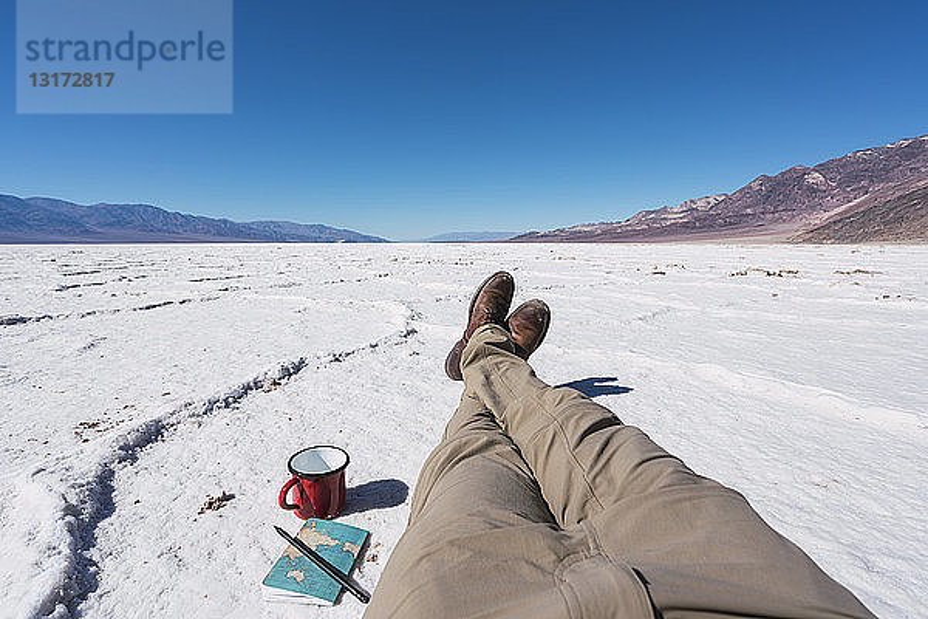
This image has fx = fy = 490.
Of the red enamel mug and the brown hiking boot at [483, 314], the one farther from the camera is the brown hiking boot.
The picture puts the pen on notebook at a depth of five hundred five millimetres.
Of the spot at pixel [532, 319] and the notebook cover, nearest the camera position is the notebook cover.
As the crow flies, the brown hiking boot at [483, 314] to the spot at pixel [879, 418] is seven hundred fifty-one millimetres.
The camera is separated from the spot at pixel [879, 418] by eight hundred forty-nine millimetres.
